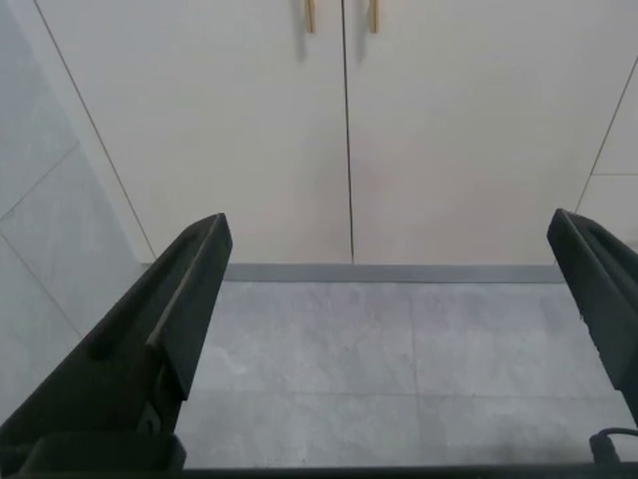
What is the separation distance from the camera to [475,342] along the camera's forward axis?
2.880 feet

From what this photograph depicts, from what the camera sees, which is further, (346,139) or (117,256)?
(117,256)

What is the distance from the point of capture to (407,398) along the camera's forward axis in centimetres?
80.2

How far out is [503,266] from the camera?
941 mm

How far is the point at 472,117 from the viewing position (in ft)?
2.180

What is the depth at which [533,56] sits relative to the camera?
58.9 centimetres

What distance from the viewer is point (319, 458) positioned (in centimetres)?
73.4

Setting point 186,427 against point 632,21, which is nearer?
point 632,21

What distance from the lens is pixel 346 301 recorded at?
987 millimetres

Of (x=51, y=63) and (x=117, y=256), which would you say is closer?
(x=51, y=63)

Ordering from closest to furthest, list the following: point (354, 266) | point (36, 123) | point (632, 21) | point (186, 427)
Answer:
point (632, 21) → point (36, 123) → point (186, 427) → point (354, 266)

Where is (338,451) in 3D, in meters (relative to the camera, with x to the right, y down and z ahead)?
(0.034, 0.370, 0.739)

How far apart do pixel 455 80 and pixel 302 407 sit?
62.7cm

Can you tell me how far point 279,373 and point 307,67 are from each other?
571 millimetres

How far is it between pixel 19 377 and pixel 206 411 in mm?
311

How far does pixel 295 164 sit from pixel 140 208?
0.317 metres

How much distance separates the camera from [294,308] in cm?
98.9

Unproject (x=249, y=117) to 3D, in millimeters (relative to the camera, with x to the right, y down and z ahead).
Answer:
(-110, -194, 699)

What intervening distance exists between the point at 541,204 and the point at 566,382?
0.354 metres

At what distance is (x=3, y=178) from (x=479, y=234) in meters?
0.775

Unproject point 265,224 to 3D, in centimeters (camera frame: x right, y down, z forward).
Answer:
(-10.3, -2.9, 85.4)

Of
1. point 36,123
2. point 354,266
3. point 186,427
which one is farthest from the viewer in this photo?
point 354,266

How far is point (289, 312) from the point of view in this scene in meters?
0.981
